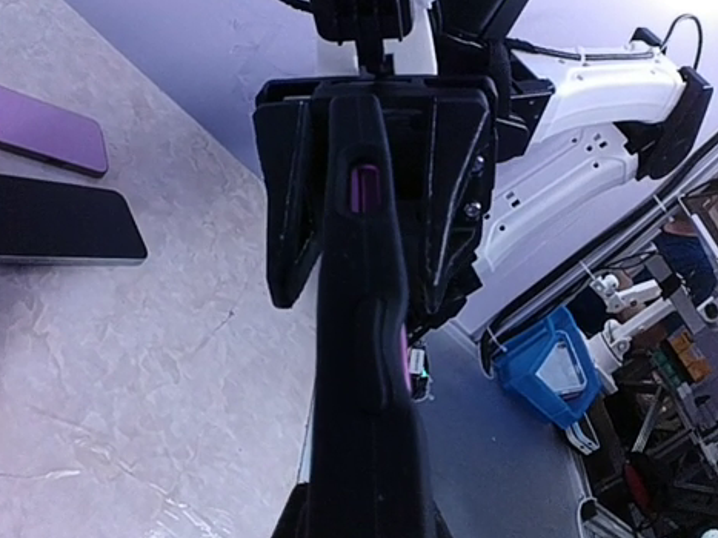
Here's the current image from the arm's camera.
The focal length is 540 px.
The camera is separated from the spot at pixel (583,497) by 77cm.
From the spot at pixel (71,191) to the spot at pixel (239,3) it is 37cm.
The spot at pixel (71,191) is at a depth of 37cm.
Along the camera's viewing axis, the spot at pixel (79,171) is 40cm out.
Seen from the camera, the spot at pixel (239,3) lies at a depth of 61cm.
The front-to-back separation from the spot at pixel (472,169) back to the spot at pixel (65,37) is 30cm.
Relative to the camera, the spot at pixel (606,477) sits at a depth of 271cm.
